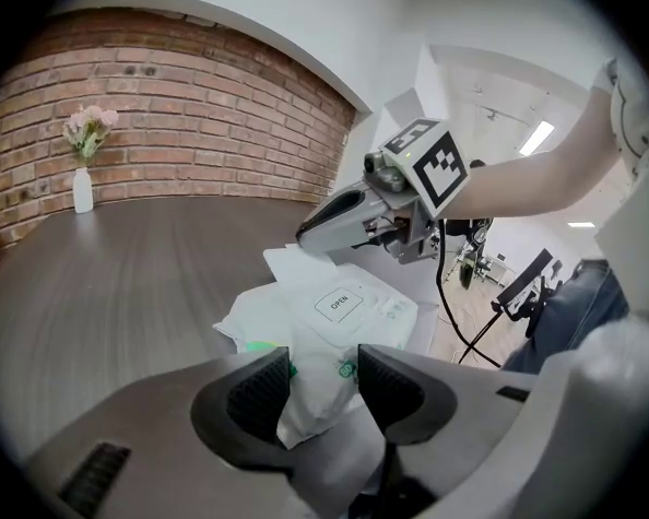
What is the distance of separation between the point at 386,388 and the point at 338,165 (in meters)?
1.212

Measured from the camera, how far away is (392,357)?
0.232ft

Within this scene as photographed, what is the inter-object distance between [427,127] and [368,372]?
0.728 ft

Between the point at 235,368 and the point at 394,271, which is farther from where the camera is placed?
the point at 394,271

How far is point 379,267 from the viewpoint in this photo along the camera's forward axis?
354mm

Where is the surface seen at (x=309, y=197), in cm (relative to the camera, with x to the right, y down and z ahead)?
(-9.3, -39.8, 100.8)

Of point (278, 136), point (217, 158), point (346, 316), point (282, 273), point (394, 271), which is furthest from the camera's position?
point (278, 136)

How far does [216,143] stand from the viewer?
0.503m

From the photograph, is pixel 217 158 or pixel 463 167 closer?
pixel 463 167

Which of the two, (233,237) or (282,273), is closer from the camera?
(282,273)

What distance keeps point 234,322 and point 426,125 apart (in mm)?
262

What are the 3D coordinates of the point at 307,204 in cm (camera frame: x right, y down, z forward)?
(-9.5, -30.9, 90.0)

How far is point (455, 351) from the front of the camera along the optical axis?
109.7 cm

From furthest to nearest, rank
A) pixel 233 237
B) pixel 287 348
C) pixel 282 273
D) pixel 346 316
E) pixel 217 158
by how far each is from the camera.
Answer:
pixel 217 158, pixel 233 237, pixel 282 273, pixel 346 316, pixel 287 348

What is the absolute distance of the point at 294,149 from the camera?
2.505 feet

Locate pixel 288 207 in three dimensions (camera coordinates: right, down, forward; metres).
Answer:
(-0.158, -0.234, 0.705)

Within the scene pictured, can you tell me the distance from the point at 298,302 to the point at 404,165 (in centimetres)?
14.9

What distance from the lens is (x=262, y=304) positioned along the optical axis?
119mm

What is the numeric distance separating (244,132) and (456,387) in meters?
0.865

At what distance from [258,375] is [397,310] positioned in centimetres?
11.8

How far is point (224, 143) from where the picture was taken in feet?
1.718

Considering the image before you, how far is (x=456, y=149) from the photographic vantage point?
0.409 ft

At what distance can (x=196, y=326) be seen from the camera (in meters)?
0.125
